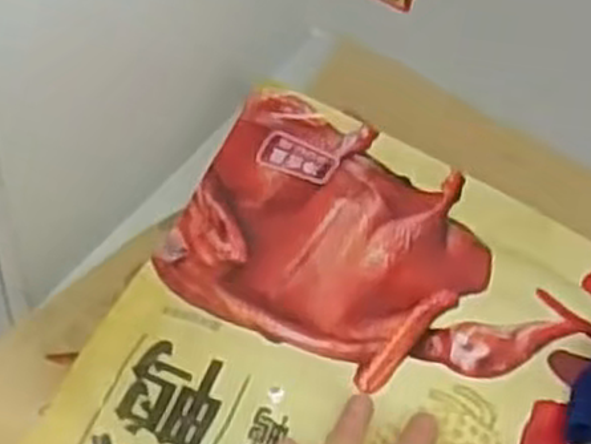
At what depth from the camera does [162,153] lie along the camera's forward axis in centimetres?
66.6

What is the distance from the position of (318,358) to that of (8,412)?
0.174 m

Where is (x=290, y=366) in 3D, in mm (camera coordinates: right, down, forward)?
(-3, 76, 538)

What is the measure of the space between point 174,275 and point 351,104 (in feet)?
0.656

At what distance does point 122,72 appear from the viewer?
0.584 metres

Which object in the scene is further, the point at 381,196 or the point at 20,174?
the point at 381,196

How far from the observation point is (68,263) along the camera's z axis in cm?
62.2

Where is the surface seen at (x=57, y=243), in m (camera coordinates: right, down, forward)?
(-0.142, 0.013, 0.603)

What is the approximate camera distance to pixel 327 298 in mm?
572

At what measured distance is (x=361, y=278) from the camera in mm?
580

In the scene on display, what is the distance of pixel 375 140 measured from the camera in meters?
0.648

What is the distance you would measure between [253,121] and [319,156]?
49 millimetres

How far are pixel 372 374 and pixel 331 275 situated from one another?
64mm

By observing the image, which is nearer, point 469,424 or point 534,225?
point 469,424

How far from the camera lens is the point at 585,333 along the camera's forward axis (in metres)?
0.597

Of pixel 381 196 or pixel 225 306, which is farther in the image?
pixel 381 196

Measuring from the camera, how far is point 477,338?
0.561 meters

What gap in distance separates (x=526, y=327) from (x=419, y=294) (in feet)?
0.211

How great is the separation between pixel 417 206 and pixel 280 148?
93 millimetres

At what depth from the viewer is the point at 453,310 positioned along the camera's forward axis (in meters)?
0.568

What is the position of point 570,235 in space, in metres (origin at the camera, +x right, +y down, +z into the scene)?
(0.169, 0.008, 0.635)
